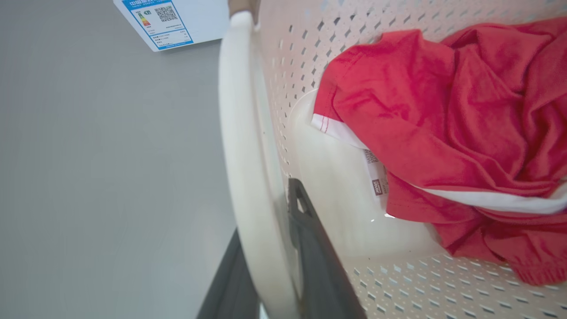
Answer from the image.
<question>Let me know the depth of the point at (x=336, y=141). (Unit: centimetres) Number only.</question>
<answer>21.6</answer>
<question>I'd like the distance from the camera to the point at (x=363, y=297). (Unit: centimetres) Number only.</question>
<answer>16.9</answer>
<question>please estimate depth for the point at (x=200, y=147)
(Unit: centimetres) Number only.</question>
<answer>22.8</answer>
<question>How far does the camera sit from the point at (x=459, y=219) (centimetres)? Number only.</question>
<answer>17.4</answer>
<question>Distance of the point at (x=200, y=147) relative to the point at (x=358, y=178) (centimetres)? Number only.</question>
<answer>16.3</answer>
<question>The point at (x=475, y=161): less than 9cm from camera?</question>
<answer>Nope.</answer>
